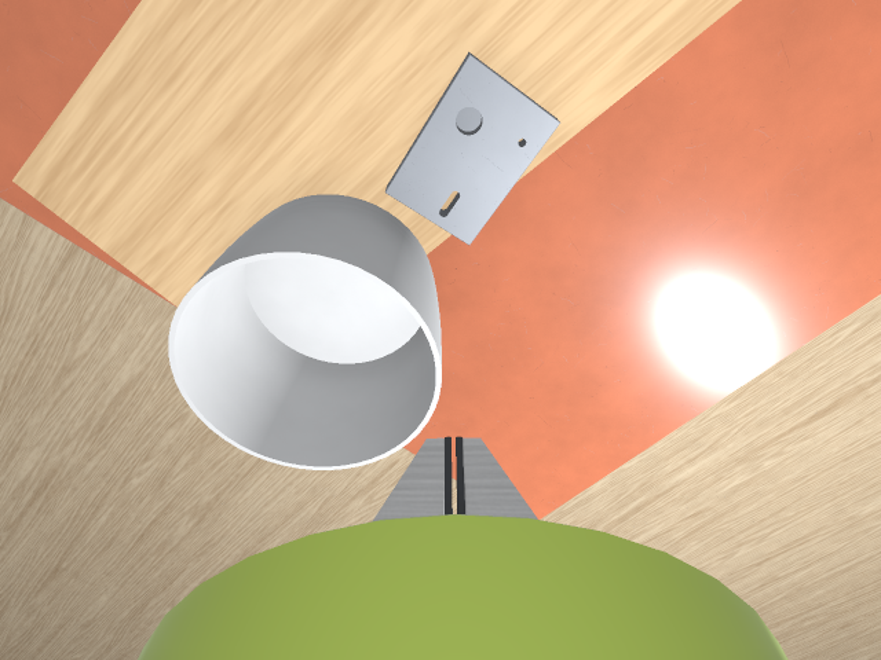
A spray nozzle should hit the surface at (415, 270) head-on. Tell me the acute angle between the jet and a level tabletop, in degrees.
2
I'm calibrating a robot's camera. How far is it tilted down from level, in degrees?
58
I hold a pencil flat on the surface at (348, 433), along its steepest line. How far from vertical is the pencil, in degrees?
1
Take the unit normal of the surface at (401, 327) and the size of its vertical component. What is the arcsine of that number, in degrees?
90
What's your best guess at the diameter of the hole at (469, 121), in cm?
1.9
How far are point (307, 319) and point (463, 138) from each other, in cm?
21.2
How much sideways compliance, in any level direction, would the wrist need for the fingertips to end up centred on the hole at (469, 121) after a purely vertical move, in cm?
2.0
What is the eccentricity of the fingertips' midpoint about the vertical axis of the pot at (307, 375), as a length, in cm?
16.1
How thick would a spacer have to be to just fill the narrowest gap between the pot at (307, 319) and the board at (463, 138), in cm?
1.6
